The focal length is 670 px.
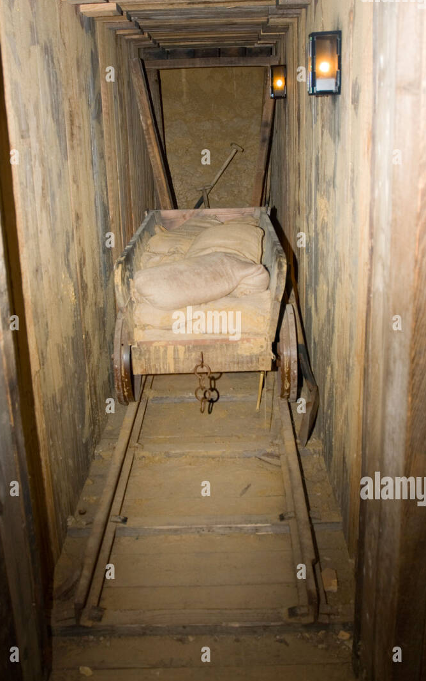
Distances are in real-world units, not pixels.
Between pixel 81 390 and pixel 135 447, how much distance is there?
2.33 ft

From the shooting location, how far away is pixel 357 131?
12.0 ft

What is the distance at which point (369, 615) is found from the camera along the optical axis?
2.97m

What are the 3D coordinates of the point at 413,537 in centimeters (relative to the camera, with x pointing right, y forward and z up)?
(77, 254, -75)

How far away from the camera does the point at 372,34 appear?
3.23 m

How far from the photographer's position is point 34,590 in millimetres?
3060

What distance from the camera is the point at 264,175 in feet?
33.9

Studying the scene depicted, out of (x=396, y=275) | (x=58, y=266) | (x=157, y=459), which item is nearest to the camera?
(x=396, y=275)

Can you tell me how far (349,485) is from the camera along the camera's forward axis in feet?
13.2

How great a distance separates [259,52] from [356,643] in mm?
8358

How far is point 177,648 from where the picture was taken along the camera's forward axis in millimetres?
3545

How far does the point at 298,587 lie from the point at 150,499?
137 centimetres

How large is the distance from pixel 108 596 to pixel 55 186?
101 inches

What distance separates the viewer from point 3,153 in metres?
3.34

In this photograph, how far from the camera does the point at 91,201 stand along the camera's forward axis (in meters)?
5.50

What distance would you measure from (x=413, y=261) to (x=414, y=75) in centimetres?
60

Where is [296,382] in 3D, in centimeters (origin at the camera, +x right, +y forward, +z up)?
(62, 498, -32)

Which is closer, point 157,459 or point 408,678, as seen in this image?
point 408,678

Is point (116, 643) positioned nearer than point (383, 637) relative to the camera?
No

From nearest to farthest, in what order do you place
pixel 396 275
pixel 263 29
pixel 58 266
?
pixel 396 275 → pixel 58 266 → pixel 263 29

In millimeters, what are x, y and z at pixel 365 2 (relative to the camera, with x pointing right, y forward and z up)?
(764, 3375, 1692)

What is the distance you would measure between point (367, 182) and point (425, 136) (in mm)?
1067

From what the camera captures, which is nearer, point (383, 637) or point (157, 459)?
point (383, 637)
